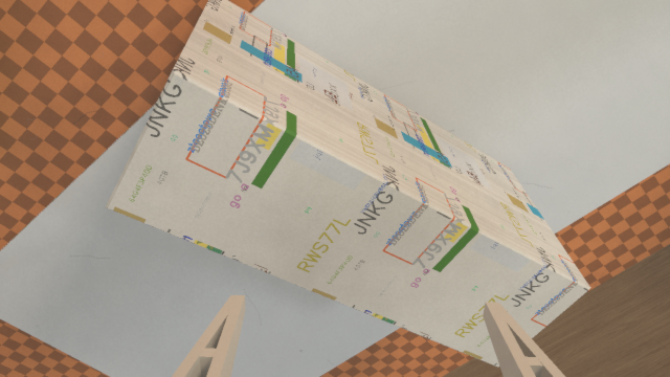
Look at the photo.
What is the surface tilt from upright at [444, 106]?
90 deg.
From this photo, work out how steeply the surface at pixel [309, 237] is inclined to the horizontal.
0 deg.
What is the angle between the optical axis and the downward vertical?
34 deg.
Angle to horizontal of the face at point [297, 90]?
90 deg.
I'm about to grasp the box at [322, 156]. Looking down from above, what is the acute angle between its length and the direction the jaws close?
31 deg.
